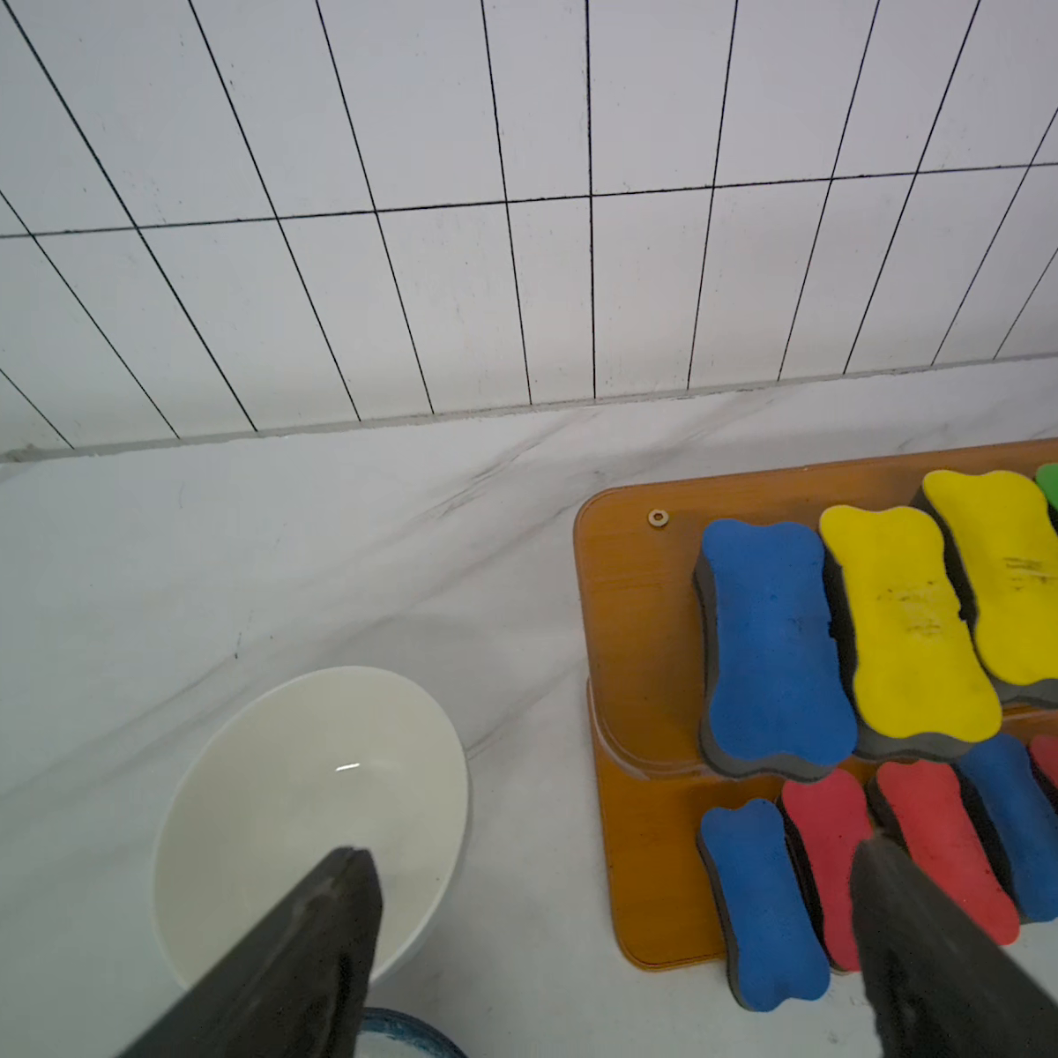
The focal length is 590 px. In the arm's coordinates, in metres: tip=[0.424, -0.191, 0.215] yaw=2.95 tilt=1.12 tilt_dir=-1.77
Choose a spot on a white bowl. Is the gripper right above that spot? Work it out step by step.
White bowl: at (333, 765)
Spot straight below the gripper: (582, 962)
Offset right in the picture ≈ -0.121 m
Offset up in the picture ≈ 0.072 m
Picture right, in the arm's axes = (cos(yaw), sin(yaw)) = (cos(2.95), sin(2.95)) = (-0.982, 0.190)
Picture up, in the arm's axes = (-sin(yaw), cos(yaw)) = (-0.190, -0.982)
Move = offset right · picture right + offset up · picture up = -0.121 · (-0.982, 0.190) + 0.072 · (-0.190, -0.982) = (0.105, -0.094) m
Target = tip + move = (0.424, -0.191) + (0.105, -0.094) = (0.529, -0.285) m
Length of the move = √(0.105² + (-0.094)²) = 0.141 m
Lined up (within 0.02 m)? 0.141 ≥ 0.02, so no
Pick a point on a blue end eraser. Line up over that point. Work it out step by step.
Blue end eraser: at (1051, 883)
Spot straight below the gripper: (582, 962)
Offset right in the picture ≈ 0.190 m
Offset up in the picture ≈ 0.024 m
Picture right, in the arm's axes = (cos(yaw), sin(yaw)) = (cos(2.95), sin(2.95)) = (-0.982, 0.190)
Picture up, in the arm's axes = (-sin(yaw), cos(yaw)) = (-0.190, -0.982)
Move = offset right · picture right + offset up · picture up = 0.190 · (-0.982, 0.190) + 0.024 · (-0.190, -0.982) = (-0.191, 0.013) m
Target = tip + move = (0.424, -0.191) + (-0.191, 0.013) = (0.233, -0.178) m
Length of the move = √((-0.191)² + 0.013²) = 0.191 m
Lined up to begin with (within 0.02 m)? 0.191 ≥ 0.02, so no
